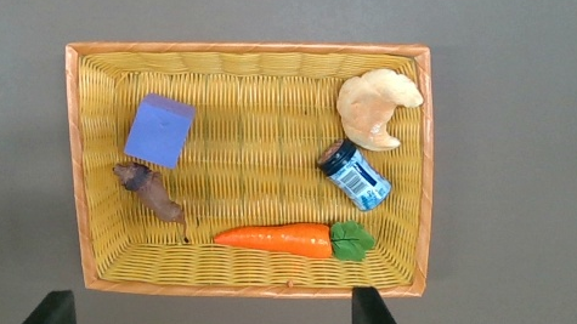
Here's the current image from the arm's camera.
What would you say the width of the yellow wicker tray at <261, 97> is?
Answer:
Somewhere near 39.6 cm.
